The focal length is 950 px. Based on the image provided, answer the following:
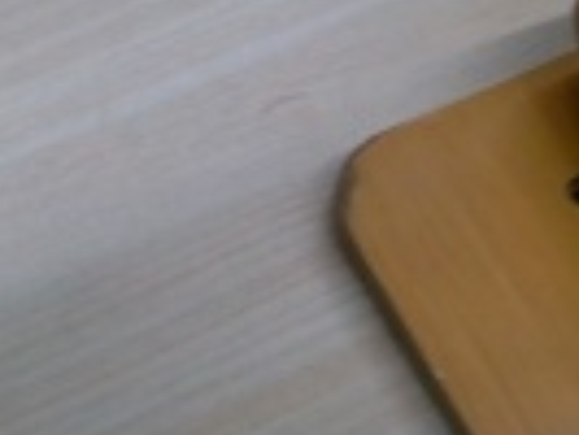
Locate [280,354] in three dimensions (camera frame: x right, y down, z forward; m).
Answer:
(-0.002, 0.022, 0.151)

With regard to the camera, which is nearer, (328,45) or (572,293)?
(572,293)

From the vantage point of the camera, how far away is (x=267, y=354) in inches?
5.93

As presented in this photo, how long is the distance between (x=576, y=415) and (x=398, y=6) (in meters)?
0.09

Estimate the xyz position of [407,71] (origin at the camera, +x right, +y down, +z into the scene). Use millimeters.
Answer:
(22, -27, 179)

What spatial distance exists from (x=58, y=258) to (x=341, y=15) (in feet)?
0.24

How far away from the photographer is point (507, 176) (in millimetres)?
161

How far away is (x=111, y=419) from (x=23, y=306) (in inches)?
0.90

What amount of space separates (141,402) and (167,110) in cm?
5.2

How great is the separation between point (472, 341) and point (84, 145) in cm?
7.2

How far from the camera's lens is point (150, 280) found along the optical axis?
0.15 metres

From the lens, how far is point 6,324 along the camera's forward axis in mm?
144

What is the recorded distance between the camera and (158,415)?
0.14 meters

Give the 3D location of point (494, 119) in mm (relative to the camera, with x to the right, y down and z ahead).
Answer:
(35, -17, 166)

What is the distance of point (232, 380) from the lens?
14.8 centimetres

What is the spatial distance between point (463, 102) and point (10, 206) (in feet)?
0.26

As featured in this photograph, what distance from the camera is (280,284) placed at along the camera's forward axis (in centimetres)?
15.6

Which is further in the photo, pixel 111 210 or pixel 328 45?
pixel 328 45

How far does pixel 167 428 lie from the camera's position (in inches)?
5.61

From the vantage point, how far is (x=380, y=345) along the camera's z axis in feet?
0.51
